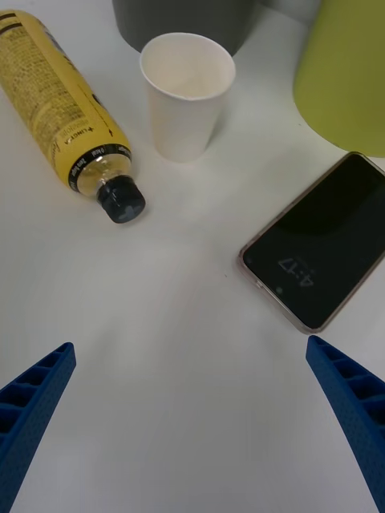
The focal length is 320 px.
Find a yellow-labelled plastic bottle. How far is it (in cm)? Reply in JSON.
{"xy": [83, 145], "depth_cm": 22.2}
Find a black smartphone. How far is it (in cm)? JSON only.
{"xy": [313, 257], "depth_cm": 23.4}
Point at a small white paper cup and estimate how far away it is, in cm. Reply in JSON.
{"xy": [186, 86], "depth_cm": 27.1}
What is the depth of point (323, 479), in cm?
21.4
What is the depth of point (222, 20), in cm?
31.2
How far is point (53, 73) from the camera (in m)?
0.240
